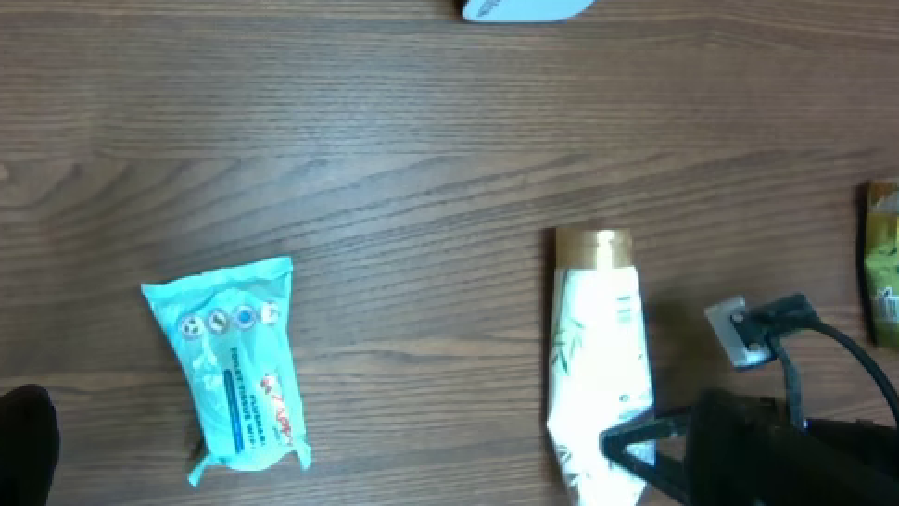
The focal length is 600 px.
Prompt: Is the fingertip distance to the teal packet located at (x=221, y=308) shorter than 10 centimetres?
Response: no

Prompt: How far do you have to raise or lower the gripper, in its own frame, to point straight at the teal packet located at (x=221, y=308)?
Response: 13.5 centimetres down

